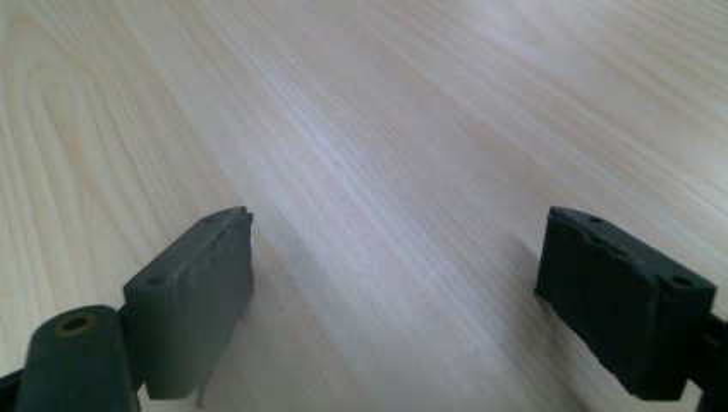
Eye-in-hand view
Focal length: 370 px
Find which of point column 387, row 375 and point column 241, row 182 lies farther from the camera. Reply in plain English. Point column 241, row 182, I'd say.
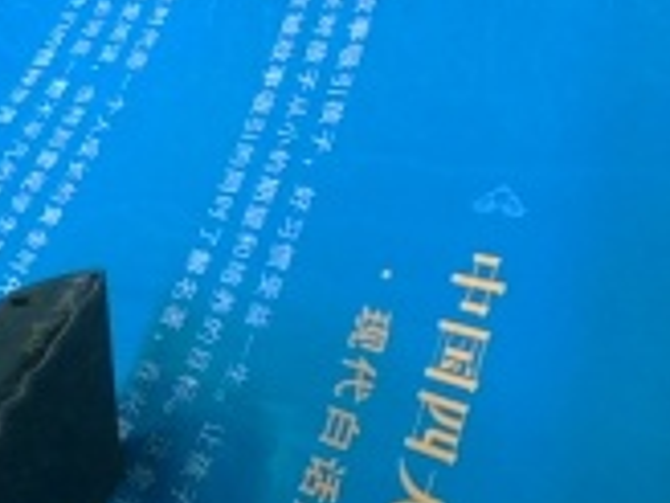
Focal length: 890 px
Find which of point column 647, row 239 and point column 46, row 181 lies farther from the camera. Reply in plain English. Point column 46, row 181, I'd say.
